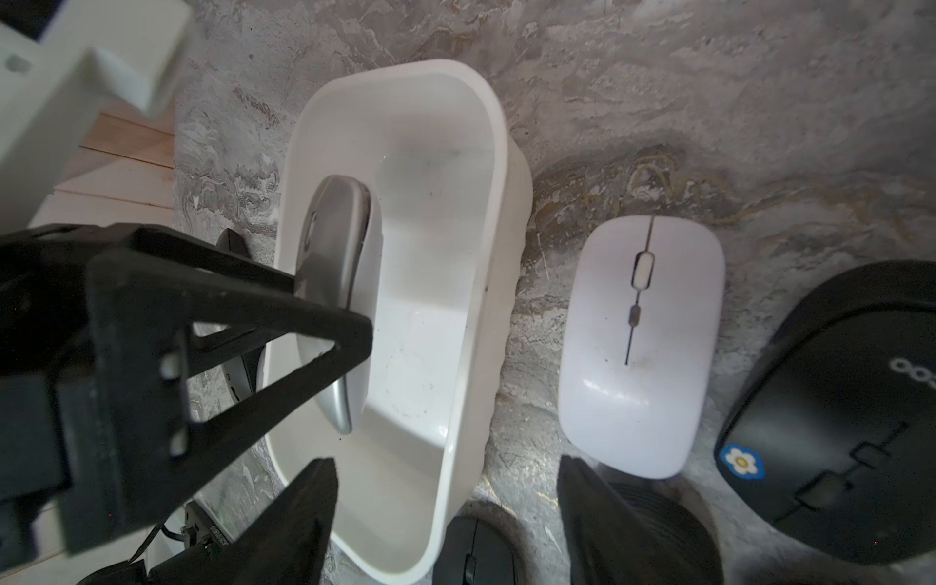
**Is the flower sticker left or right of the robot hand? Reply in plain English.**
The answer is right.

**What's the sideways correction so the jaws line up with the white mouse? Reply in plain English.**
Estimate: 8.0cm to the right.

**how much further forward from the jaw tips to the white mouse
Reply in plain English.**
5.2cm in the pointing direction.

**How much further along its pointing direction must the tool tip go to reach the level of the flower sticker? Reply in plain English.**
2.3cm.

